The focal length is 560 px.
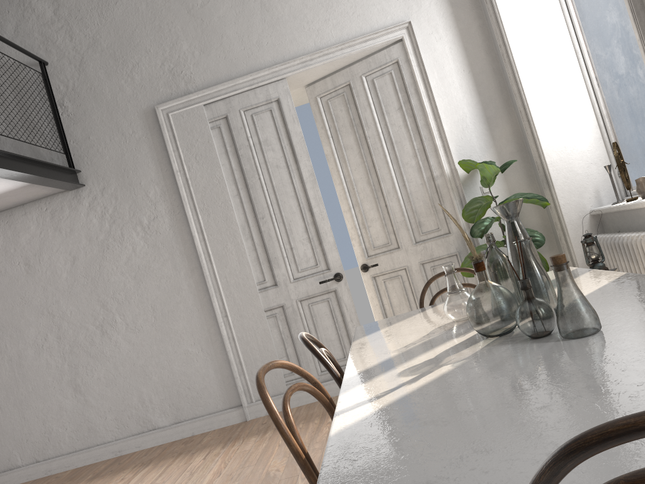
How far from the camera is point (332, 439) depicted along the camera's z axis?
1193mm

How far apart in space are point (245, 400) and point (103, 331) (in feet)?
4.77

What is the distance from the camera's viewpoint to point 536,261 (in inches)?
68.7

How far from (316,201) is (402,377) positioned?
3490 mm

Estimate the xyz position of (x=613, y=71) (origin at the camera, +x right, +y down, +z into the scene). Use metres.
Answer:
(2.07, -1.25, 3.98)

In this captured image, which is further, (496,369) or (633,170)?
(633,170)

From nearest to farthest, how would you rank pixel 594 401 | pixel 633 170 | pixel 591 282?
pixel 594 401 < pixel 591 282 < pixel 633 170

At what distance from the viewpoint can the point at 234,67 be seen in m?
4.99

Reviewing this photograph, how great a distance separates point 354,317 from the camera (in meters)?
4.91

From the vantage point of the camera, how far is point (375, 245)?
206 inches

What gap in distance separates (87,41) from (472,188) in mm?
3723

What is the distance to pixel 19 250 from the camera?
5187 millimetres

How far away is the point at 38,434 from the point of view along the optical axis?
17.0ft

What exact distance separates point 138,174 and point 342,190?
73.8 inches

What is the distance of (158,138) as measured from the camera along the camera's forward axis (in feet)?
16.6

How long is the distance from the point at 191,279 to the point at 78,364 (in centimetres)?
132

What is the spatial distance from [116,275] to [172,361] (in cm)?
93

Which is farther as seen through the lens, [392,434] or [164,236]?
[164,236]

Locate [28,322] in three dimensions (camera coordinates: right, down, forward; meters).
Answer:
(-2.72, 0.71, 5.18)

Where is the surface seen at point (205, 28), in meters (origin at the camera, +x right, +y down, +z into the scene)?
(-1.06, -1.96, 5.02)

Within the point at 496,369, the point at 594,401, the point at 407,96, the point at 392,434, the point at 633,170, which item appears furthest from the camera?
the point at 407,96

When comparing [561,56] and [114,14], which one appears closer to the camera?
[561,56]

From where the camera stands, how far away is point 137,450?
5051 mm
